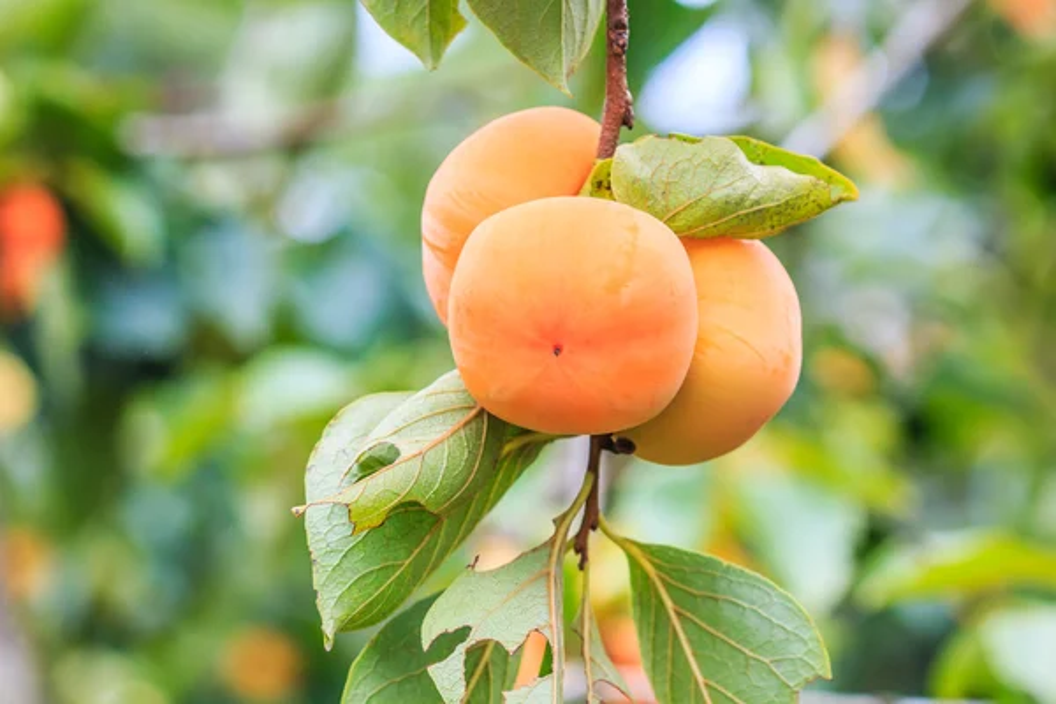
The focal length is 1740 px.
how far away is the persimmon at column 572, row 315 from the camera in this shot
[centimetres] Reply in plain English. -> About 47.2 cm from the camera.
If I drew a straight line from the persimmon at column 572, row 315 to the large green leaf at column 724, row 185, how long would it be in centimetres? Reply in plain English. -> Approximately 6.4 cm.
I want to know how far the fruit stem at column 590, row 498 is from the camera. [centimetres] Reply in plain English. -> I'd estimate 53.4 cm.
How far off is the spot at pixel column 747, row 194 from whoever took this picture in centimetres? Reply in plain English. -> The spot at pixel column 747, row 194 sits about 49.9 cm away.
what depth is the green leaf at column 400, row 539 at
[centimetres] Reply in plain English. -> That's 51.9 cm.
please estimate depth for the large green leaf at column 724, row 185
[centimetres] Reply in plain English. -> Estimated at 49.9 cm.
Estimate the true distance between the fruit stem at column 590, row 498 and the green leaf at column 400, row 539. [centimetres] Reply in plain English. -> I get 6.0 cm.
